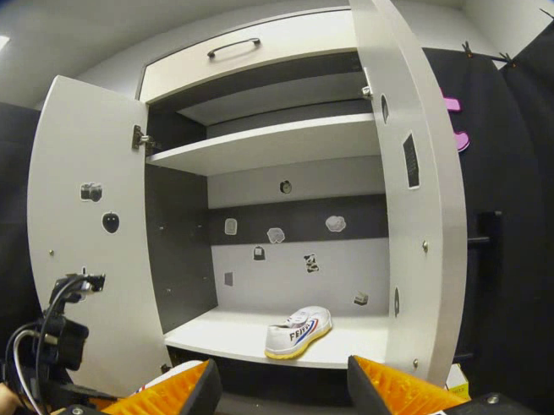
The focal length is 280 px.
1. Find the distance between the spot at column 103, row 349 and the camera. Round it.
37cm or so.
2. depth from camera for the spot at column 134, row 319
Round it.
Maybe 45cm.
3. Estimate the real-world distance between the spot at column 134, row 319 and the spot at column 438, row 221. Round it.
Looks like 56cm.
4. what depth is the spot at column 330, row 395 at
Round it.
Maybe 50cm.
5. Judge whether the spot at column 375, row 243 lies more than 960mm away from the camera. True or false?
false
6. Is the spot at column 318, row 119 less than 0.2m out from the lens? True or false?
false
